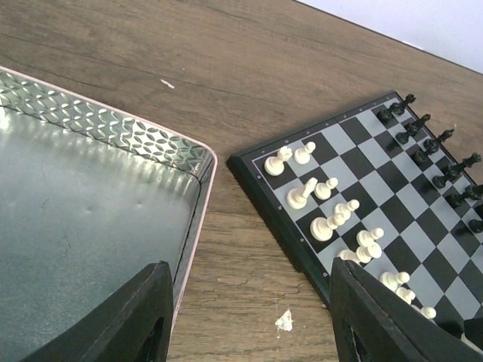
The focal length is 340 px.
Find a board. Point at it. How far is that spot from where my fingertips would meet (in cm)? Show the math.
Where the fingertips would meet: pixel (252, 281), depth ≈ 9.5 cm
Board: pixel (401, 183), depth ≈ 35.8 cm
Forward = object depth − fingertip depth = 35.8 − 9.5 = 26.3 cm
Right of the fingertips ≈ 16.1 cm
Down from the fingertips ≈ -0.9 cm
Straight-line distance = √(forward² + right² + down²) = √(26.3² + 16.1² + (-0.9)²) = 30.8 cm
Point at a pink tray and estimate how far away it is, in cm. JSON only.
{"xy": [102, 121], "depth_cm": 24.2}
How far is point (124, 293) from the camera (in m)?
0.071
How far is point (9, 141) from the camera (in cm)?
23.9
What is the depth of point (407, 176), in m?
0.368
